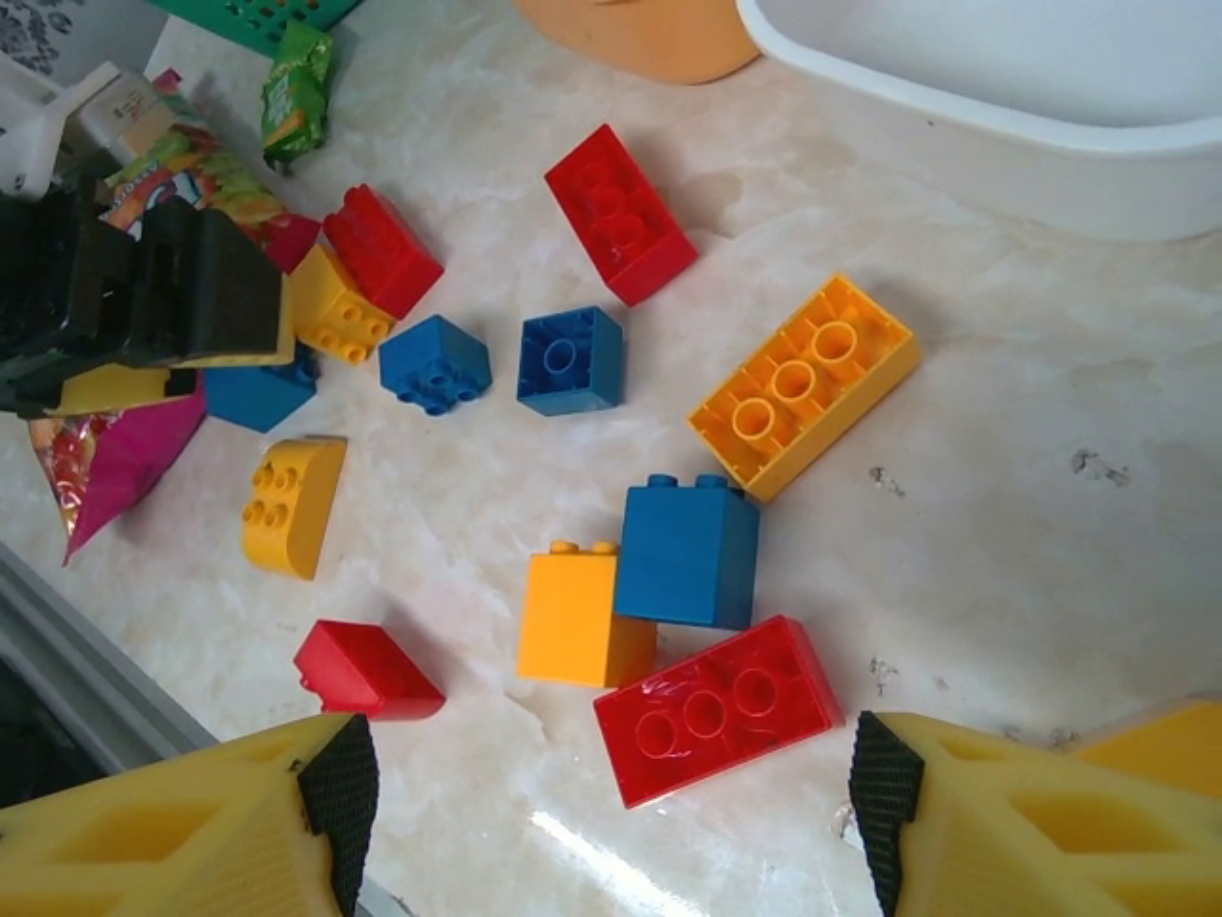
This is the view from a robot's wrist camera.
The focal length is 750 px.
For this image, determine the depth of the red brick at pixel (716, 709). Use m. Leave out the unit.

0.207

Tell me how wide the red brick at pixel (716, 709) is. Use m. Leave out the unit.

0.030

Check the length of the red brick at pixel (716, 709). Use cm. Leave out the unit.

6.5

